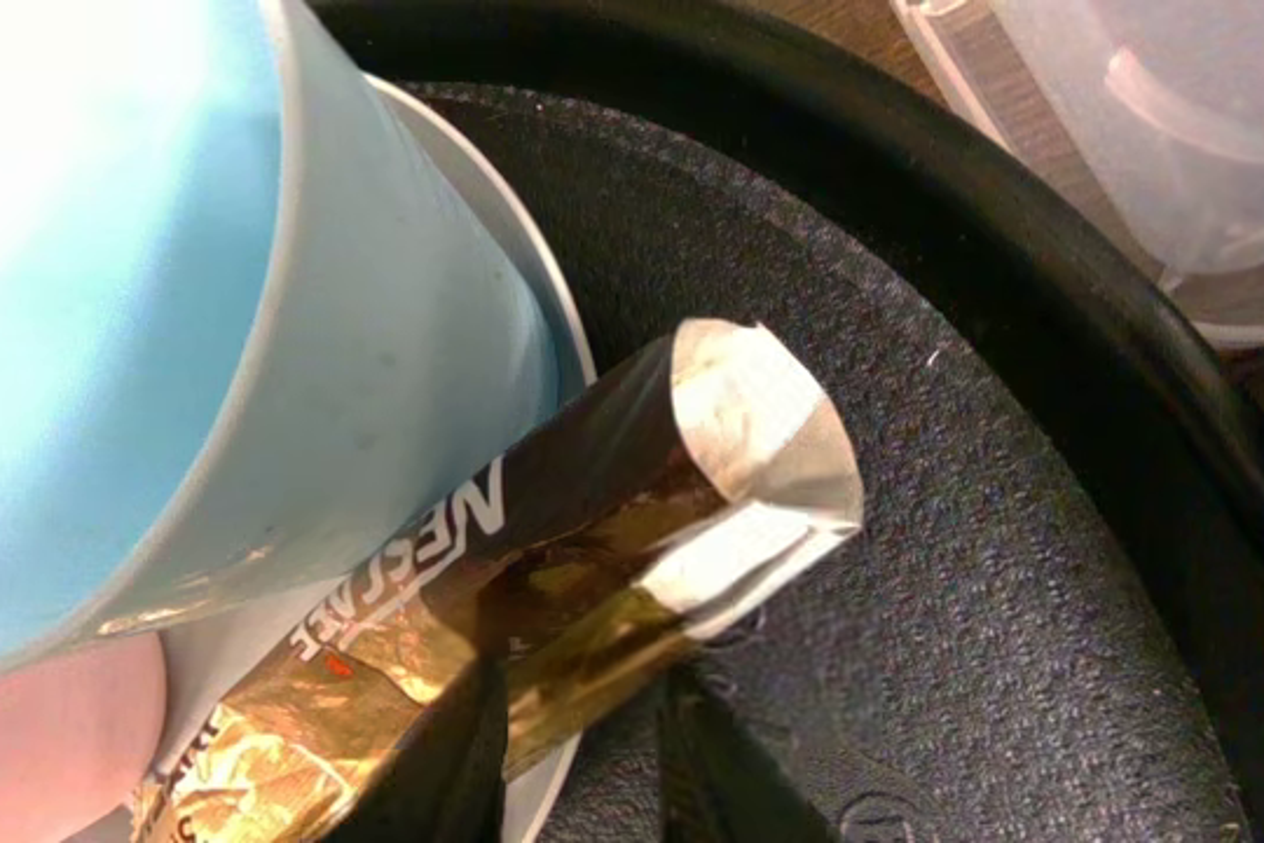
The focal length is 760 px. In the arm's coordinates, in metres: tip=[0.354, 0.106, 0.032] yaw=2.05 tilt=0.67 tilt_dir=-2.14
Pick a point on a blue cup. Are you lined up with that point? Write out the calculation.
Blue cup: at (141, 305)
Spot straight below the gripper: (585, 691)
Error right in the image ≈ -0.053 m
Error up in the image ≈ 0.050 m
Image right, in the arm's axes = (cos(yaw), sin(yaw)) = (cos(2.05), sin(2.05)) = (-0.461, 0.887)
Image up, in the arm's axes = (-sin(yaw), cos(yaw)) = (-0.887, -0.461)
Move = error right × image right + error up × image up = -0.053 × (-0.461, 0.887) + 0.050 × (-0.887, -0.461) = (-0.020, -0.070) m
Goal = tip + move = (0.354, 0.106) + (-0.020, -0.070) = (0.334, 0.036) m
Length of the move = √((-0.020)² + (-0.070)²) = 0.073 m
Lined up (within 0.02 m)? 0.073 ≥ 0.02, so no
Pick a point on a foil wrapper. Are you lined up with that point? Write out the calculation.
Foil wrapper: at (534, 584)
Spot straight below the gripper: (585, 691)
Error right in the image ≈ -0.004 m
Error up in the image ≈ 0.014 m
Image right, in the arm's axes = (cos(yaw), sin(yaw)) = (cos(2.05), sin(2.05)) = (-0.461, 0.887)
Image up, in the arm's axes = (-sin(yaw), cos(yaw)) = (-0.887, -0.461)
Move = error right × image right + error up × image up = -0.004 × (-0.461, 0.887) + 0.014 × (-0.887, -0.461) = (-0.011, -0.010) m
Goal = tip + move = (0.354, 0.106) + (-0.011, -0.010) = (0.343, 0.096) m
Length of the move = √((-0.011)² + (-0.010)²) = 0.015 m
Lined up (within 0.02 m)? 0.015 < 0.02, so yes
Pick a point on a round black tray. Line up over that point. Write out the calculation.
Round black tray: at (958, 656)
Spot straight below the gripper: (585, 691)
Error right in the image ≈ 0.046 m
Error up in the image ≈ 0.002 m
Image right, in the arm's axes = (cos(yaw), sin(yaw)) = (cos(2.05), sin(2.05)) = (-0.461, 0.887)
Image up, in the arm's axes = (-sin(yaw), cos(yaw)) = (-0.887, -0.461)
Move = error right × image right + error up × image up = 0.046 × (-0.461, 0.887) + 0.002 × (-0.887, -0.461) = (-0.023, 0.040) m
Goal = tip + move = (0.354, 0.106) + (-0.023, 0.040) = (0.331, 0.146) m
Length of the move = √((-0.023)² + 0.040²) = 0.046 m
Lined up before the move (within 0.02 m)? 0.046 ≥ 0.02, so no
